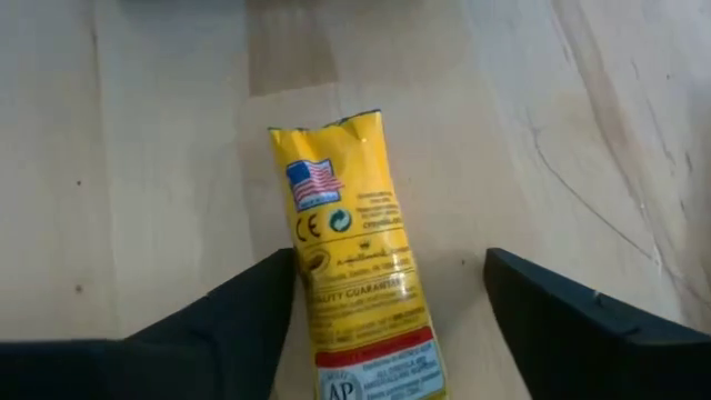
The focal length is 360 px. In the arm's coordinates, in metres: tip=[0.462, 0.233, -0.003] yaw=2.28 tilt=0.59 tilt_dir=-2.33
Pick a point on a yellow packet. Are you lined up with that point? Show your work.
Yellow packet: at (357, 267)
Spot straight below the gripper: (397, 260)
Error right in the image ≈ -0.010 m
Error up in the image ≈ -0.002 m
Image right, in the arm's axes = (cos(yaw), sin(yaw)) = (cos(2.28), sin(2.28)) = (-0.651, 0.759)
Image up, in the arm's axes = (-sin(yaw), cos(yaw)) = (-0.759, -0.651)
Move = error right × image right + error up × image up = -0.010 × (-0.651, 0.759) + (-0.002) × (-0.759, -0.651) = (0.008, -0.006) m
New position = tip + move = (0.462, 0.233) + (0.008, -0.006) = (0.470, 0.227) m
Distance to move = √(0.008² + (-0.006)²) = 0.010 m
Lined up (within 0.02 m)? 0.010 < 0.02, so yes
